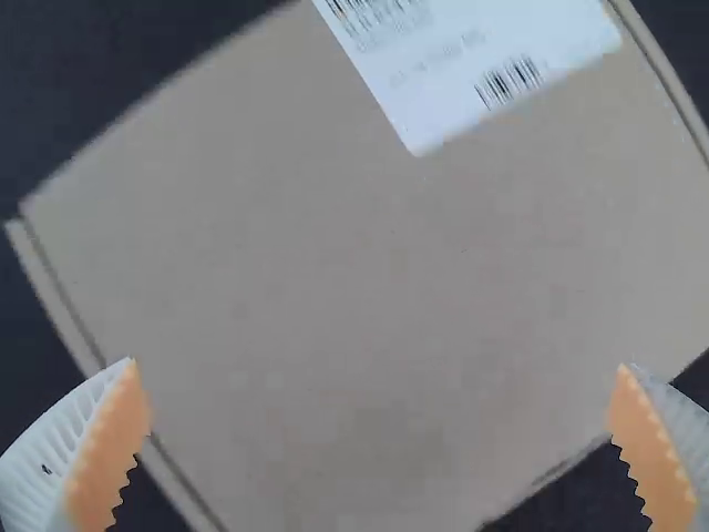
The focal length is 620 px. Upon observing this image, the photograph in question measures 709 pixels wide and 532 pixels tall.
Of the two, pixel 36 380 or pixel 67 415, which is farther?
pixel 36 380

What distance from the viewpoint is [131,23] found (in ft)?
0.735

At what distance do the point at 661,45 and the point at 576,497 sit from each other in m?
0.205

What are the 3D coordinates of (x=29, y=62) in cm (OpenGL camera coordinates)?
(-16.5, 10.0, -22.2)

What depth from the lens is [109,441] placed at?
0.346ft

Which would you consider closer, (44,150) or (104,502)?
(104,502)

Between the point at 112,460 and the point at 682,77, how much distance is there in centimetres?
26.9

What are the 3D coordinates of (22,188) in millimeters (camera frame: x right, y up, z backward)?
(-158, 39, -222)

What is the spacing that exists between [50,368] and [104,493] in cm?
15.1

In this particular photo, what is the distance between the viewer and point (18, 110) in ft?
0.729

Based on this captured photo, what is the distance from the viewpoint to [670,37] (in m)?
0.239

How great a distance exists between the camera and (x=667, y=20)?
0.239 metres

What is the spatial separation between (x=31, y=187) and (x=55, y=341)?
0.068 metres

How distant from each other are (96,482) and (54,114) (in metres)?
0.190

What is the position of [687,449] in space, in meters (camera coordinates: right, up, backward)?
(0.055, -0.031, -0.093)

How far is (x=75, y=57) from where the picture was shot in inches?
8.78

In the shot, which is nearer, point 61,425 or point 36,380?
point 61,425

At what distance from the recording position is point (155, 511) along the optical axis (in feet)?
0.734

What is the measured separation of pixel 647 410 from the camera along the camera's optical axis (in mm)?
106

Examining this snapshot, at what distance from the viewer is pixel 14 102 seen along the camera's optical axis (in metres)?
0.222
